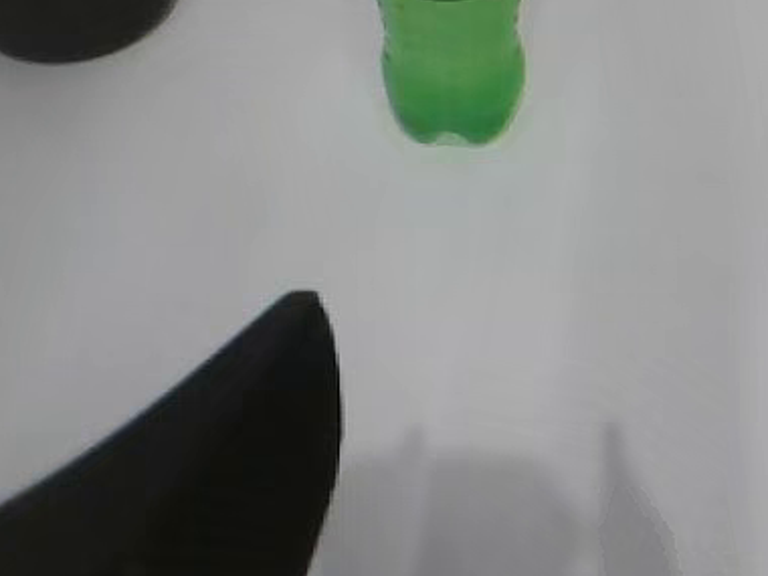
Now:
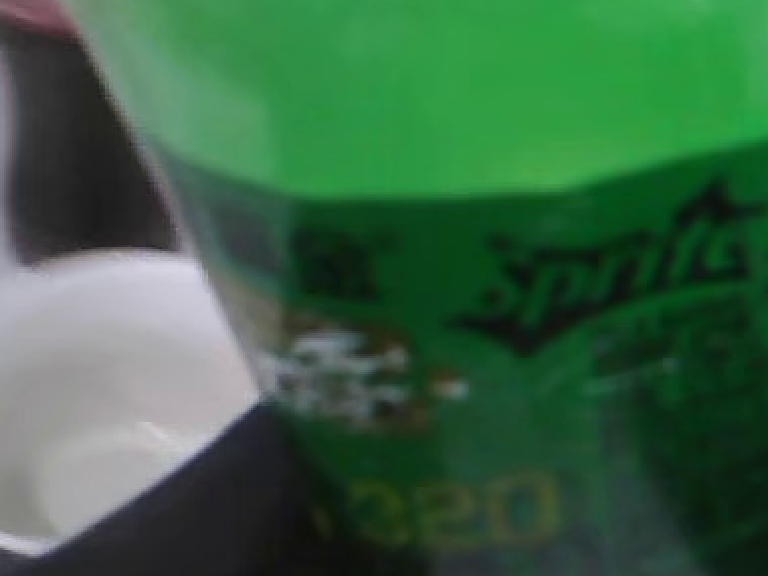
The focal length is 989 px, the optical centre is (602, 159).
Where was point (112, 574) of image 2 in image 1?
on the gripper
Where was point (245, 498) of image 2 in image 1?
on the gripper
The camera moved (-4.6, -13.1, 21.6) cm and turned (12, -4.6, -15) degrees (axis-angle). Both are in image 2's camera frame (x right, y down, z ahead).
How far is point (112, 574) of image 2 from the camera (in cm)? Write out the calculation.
Same point in image 1: it moves with the camera, so can't triangulate
Depth by eye: about 6.6 cm
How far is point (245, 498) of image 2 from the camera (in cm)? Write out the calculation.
Same point in image 1: it moves with the camera, so can't triangulate
Depth by eye: about 7.6 cm
